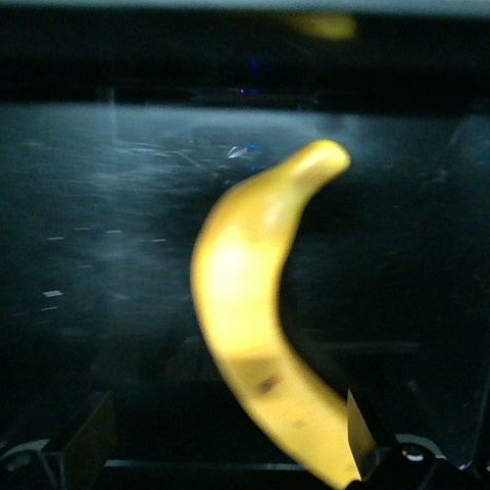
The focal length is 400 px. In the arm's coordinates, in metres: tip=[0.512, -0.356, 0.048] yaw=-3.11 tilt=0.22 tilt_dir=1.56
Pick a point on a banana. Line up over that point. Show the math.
Banana: pixel (245, 240)
Where the gripper would land: (236, 370)
Gap right in the image ≈ 0.006 m
Gap up in the image ≈ 0.062 m
Image right, in the arm's axes = (cos(yaw), sin(yaw)) = (cos(-3.11), sin(-3.11)) = (-1.000, -0.032)
Image up, in the arm's axes = (-sin(yaw), cos(yaw)) = (0.032, -1.000)
Move = gap right × image right + gap up × image up = 0.006 × (-1.000, -0.032) + 0.062 × (0.032, -1.000) = (-0.004, -0.062) m
Goal = tip + move = (0.512, -0.356) + (-0.004, -0.062) = (0.508, -0.418) m
Length of the move = √((-0.004)² + (-0.062)²) = 0.062 m
Lined up to begin with (within 0.02 m)? 0.062 ≥ 0.02, so no
